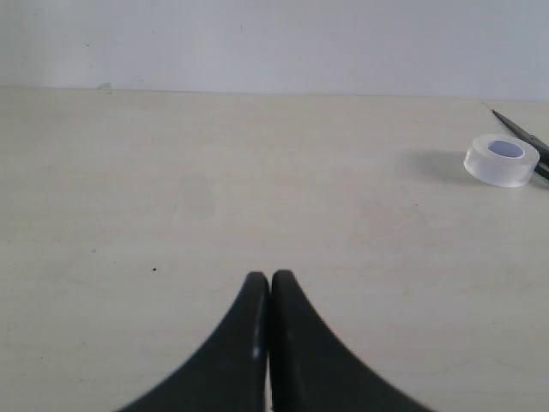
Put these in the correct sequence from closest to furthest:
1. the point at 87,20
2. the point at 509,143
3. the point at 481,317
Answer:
the point at 481,317 < the point at 509,143 < the point at 87,20

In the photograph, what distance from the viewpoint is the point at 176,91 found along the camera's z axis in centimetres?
67.9

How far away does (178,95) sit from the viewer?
66.9 cm

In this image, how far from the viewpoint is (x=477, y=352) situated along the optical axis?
307 mm

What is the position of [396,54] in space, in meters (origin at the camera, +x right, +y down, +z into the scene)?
(0.188, -0.205, 0.647)

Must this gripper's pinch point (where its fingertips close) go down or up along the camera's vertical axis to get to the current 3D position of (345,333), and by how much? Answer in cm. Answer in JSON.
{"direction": "down", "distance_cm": 7.5}

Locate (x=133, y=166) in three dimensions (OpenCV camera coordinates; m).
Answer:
(-0.163, -0.027, 0.494)

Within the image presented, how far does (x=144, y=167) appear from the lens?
492mm

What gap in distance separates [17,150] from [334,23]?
453 mm

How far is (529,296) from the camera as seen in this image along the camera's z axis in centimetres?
35.3

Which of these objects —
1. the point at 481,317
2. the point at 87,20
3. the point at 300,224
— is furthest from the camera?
the point at 87,20

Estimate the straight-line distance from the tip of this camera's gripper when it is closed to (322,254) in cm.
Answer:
26.8

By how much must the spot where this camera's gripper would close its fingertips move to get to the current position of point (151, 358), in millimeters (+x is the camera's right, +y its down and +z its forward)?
(-83, 84, 173)

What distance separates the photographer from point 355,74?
0.664 meters

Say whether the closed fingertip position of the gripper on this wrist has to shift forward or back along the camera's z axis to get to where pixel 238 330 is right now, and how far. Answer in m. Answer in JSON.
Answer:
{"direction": "back", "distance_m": 0.035}

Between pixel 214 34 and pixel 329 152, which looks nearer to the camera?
pixel 329 152

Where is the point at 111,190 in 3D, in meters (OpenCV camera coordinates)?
(-0.172, 0.001, 0.453)

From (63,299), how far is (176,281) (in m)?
0.086

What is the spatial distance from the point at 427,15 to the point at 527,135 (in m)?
0.219

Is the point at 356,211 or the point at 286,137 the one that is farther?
the point at 286,137

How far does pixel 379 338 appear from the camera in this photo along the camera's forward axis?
12.29 inches

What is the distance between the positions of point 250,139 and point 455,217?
26.7 cm

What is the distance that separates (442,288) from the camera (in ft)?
1.164

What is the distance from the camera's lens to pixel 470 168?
19.87 inches

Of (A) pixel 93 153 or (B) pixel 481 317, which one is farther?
(A) pixel 93 153

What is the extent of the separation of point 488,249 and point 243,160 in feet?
0.919

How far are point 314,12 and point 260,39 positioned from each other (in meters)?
0.087
